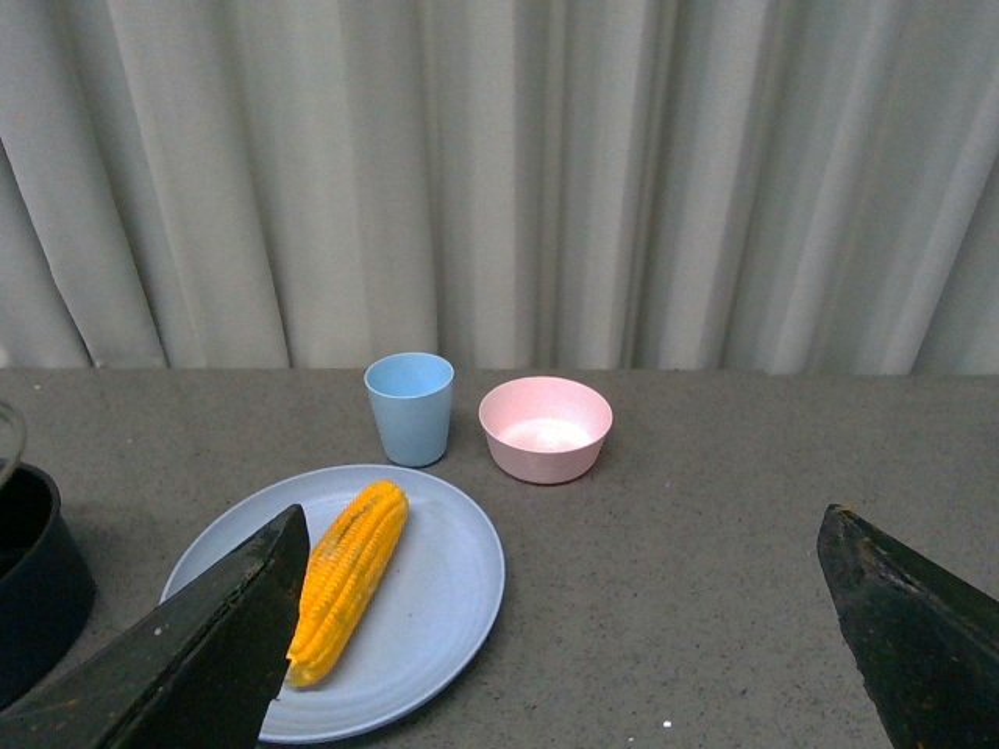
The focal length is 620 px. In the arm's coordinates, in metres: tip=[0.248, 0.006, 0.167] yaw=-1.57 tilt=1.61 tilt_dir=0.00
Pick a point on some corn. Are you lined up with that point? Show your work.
Corn: pixel (348, 560)
Where the gripper would land if lowered vertically: below the picture
Offset right in the picture ≈ -0.110 m
Offset up in the picture ≈ 0.223 m
Picture right, in the arm's axes = (cos(yaw), sin(yaw)) = (cos(-1.57), sin(-1.57)) = (0.001, -1.000)
Picture up, in the arm's axes = (-sin(yaw), cos(yaw)) = (1.000, 0.001)
Move = offset right · picture right + offset up · picture up = -0.110 · (0.001, -1.000) + 0.223 · (1.000, 0.001) = (0.223, 0.110) m
New position = tip + move = (0.248, 0.006) + (0.223, 0.110) = (0.471, 0.116) m
Distance to move = √(0.223² + 0.110²) = 0.249 m
Lined up (within 0.02 m)? 0.249 ≥ 0.02, so no
